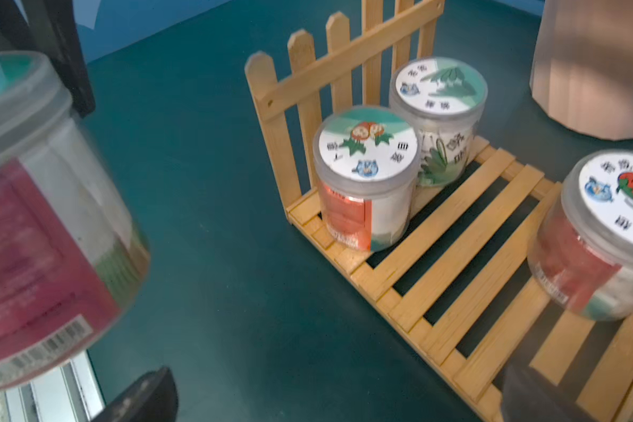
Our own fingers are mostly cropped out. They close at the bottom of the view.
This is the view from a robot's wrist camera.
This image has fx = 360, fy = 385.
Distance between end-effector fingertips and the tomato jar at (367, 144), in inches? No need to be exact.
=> 8 inches from the fingertips.
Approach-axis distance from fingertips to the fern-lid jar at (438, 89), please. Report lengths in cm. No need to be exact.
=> 26 centimetres from the fingertips.
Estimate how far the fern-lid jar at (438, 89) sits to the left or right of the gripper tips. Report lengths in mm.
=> 90 millimetres to the right, roughly.
